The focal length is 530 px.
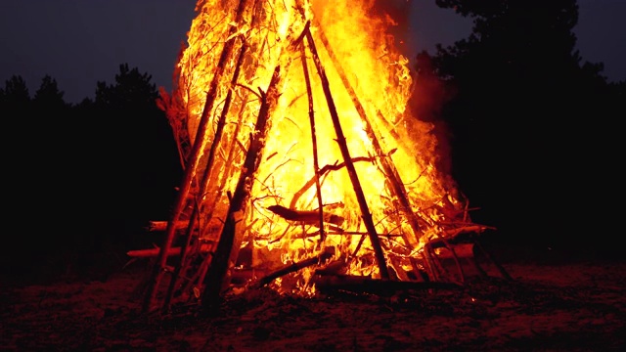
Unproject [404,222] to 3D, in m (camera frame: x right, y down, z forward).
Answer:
(1.04, 0.53, 6.05)

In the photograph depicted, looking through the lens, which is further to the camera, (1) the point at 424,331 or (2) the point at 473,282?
(2) the point at 473,282

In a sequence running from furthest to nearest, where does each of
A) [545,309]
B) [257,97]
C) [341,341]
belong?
[257,97] > [545,309] > [341,341]

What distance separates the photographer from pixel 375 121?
249 inches

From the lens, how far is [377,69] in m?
6.54

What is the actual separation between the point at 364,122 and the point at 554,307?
2712 mm

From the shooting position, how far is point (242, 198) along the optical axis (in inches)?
211

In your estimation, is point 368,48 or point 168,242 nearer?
point 168,242

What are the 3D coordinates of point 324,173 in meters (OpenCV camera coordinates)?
(0.13, -0.03, 6.01)

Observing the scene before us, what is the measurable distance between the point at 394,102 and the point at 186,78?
8.33ft

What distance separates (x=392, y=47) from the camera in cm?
669

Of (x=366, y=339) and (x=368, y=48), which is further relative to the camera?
(x=368, y=48)

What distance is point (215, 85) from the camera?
5898mm

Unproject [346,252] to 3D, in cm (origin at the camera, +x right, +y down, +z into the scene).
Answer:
(37, 85, 589)

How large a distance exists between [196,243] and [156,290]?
740 mm

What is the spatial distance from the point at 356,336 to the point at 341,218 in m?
2.02

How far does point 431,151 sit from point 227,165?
2.65 m

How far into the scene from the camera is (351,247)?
6.13 meters

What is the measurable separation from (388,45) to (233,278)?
134 inches

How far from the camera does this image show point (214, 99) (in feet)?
19.3

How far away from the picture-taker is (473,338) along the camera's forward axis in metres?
4.00

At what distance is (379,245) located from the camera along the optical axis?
545 cm

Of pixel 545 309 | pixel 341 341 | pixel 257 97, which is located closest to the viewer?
pixel 341 341
